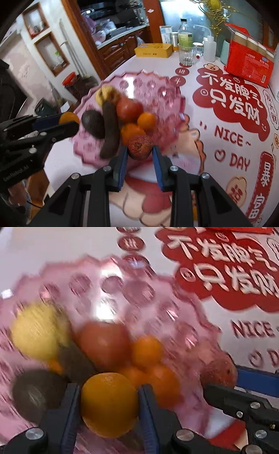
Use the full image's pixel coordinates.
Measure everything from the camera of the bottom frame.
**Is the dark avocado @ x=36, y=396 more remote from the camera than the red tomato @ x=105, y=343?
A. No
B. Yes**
A. No

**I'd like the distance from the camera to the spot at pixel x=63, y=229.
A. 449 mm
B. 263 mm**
A. 449 mm

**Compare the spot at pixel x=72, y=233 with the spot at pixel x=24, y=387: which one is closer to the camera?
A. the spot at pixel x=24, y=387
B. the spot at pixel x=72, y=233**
A. the spot at pixel x=24, y=387

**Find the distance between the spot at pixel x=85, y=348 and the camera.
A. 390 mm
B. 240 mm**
B. 240 mm

